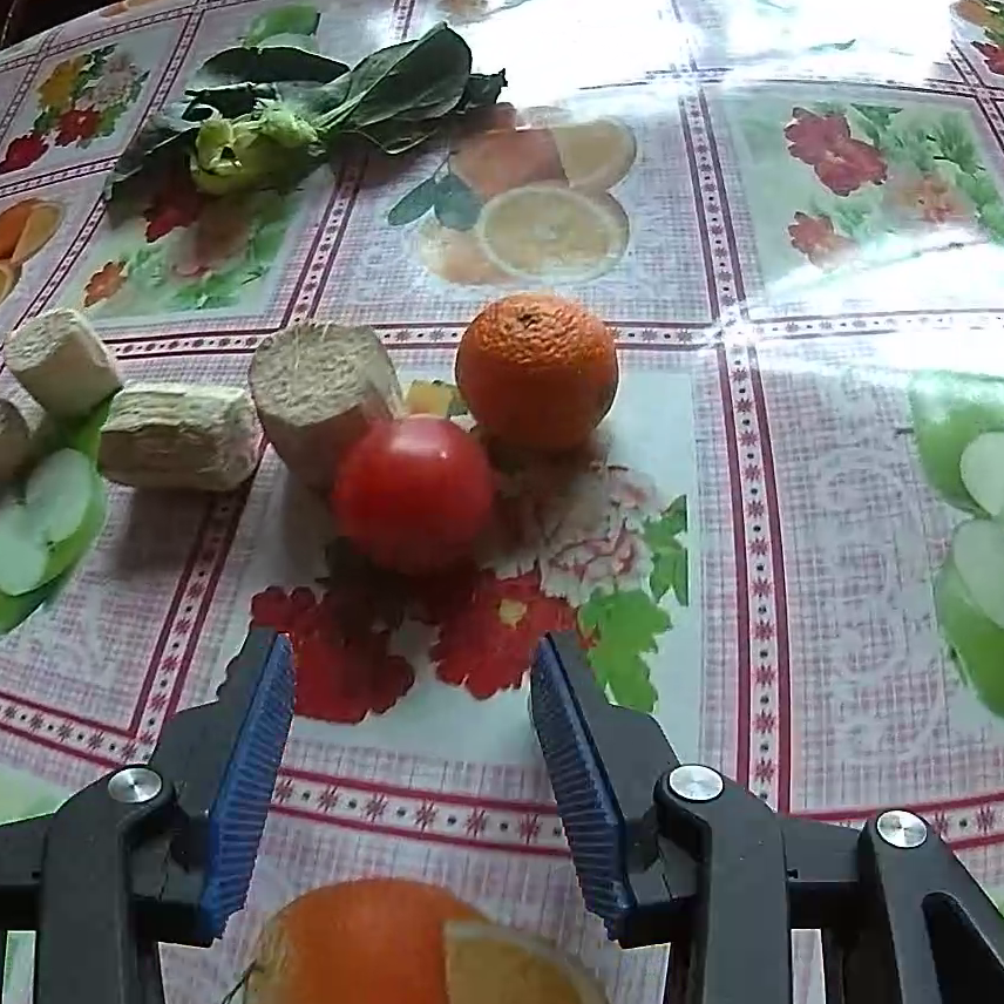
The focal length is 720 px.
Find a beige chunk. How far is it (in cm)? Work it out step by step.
Pixel: (163, 434)
Edge pixels: (175, 487), (181, 384)
Apparent span = sqrt((181 - 175)^2 + (487 - 384)^2) = 103 px
Physical span: about 2.5 cm
Distance = focal length * physical span / apparent span = 720 * 2.5 / 103 = 17.5 cm
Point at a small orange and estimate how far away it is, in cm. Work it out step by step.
Pixel: (535, 366)
Edge pixels: (460, 344), (613, 396)
Apparent span = sqrt((613 - 460)^2 + (396 - 344)^2) = 162 px
Physical span: about 3.5 cm
Distance = focal length * physical span / apparent span = 720 * 3.5 / 162 = 15.6 cm
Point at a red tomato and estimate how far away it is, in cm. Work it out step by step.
Pixel: (411, 497)
Edge pixels: (374, 562), (453, 423)
Apparent span = sqrt((453 - 374)^2 + (562 - 423)^2) = 160 px
Physical span: about 3.1 cm
Distance = focal length * physical span / apparent span = 720 * 3.1 / 160 = 13.9 cm
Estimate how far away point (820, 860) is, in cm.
6.4
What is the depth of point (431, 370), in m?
0.19
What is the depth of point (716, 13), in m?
0.24
